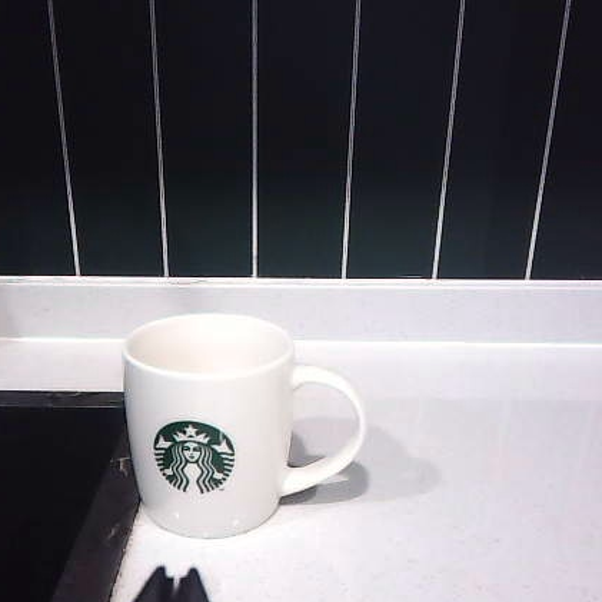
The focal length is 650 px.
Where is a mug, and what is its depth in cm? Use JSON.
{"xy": [209, 423], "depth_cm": 29.1}
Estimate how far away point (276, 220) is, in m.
0.547
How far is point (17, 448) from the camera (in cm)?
45.1
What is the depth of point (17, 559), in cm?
48.0
